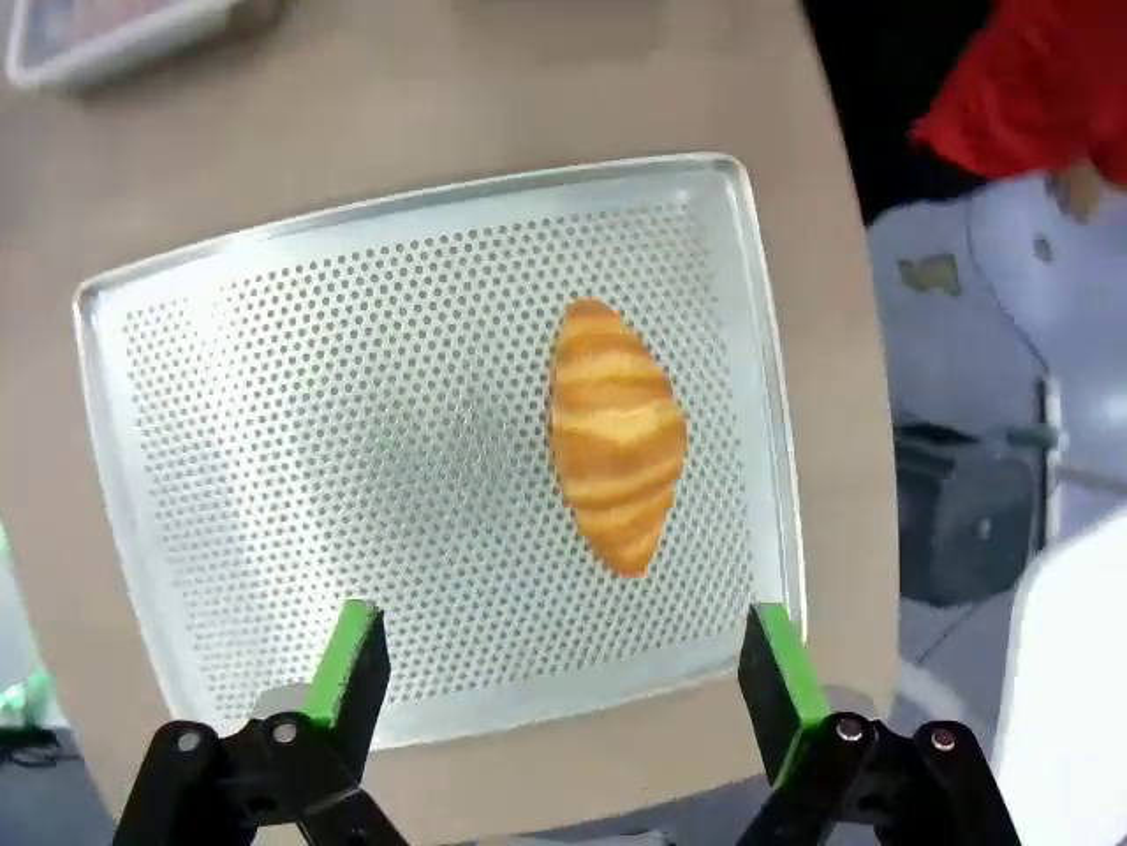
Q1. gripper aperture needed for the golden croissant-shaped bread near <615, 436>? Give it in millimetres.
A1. 70 millimetres

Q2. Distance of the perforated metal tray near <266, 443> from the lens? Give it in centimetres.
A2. 32.9 centimetres

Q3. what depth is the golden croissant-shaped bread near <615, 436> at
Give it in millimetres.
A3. 305 millimetres

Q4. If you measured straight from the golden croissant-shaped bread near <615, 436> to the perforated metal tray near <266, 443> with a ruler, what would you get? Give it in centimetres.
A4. 19.2 centimetres

